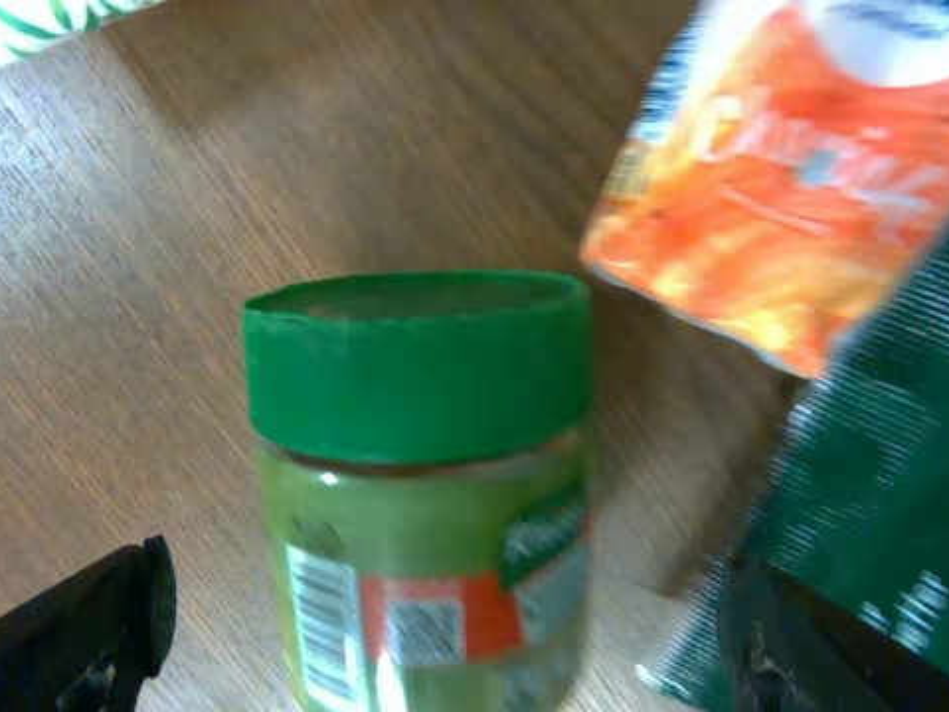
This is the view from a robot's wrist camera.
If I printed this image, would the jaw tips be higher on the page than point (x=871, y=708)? yes
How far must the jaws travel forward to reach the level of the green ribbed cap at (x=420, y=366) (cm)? 1.5
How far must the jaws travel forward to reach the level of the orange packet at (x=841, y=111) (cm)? 4.1
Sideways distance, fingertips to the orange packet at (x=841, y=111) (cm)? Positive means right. +6.8
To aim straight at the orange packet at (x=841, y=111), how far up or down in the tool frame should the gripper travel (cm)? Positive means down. -6.4
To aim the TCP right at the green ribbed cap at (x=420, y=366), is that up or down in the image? up
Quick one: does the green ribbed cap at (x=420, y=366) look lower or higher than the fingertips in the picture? higher
